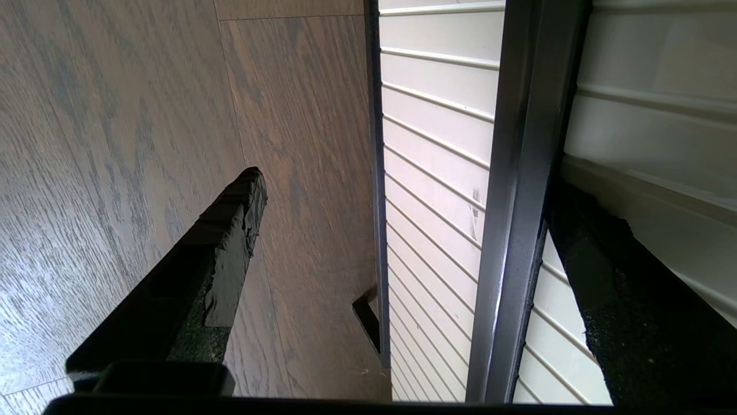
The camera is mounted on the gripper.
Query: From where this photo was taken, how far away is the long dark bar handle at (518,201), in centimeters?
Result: around 12.7 centimeters
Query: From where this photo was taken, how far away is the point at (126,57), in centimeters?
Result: around 28.4 centimeters
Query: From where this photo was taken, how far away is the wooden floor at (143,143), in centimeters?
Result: around 31.3 centimeters
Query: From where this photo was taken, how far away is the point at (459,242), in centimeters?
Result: around 19.0 centimeters
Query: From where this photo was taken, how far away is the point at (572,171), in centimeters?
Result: around 11.3 centimeters
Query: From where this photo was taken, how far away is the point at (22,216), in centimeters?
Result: around 30.0 centimeters
